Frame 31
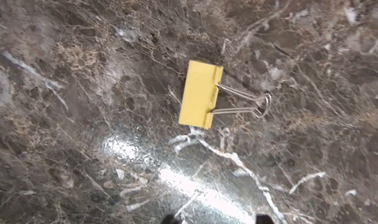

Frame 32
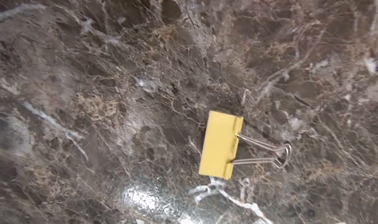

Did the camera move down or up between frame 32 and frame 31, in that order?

Down

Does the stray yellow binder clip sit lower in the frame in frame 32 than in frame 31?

Yes

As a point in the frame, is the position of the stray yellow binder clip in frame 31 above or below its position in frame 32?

Above

